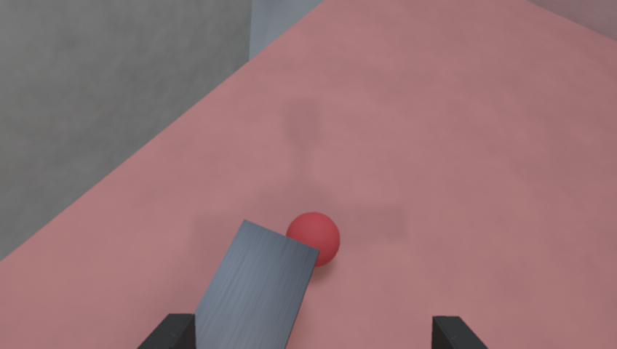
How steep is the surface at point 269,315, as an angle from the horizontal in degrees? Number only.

0

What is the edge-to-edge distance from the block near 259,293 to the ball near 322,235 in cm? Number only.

1

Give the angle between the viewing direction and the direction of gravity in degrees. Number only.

36

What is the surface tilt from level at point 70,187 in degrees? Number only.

90

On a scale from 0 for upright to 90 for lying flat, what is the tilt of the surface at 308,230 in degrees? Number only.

69

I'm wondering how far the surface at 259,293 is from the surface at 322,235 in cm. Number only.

8

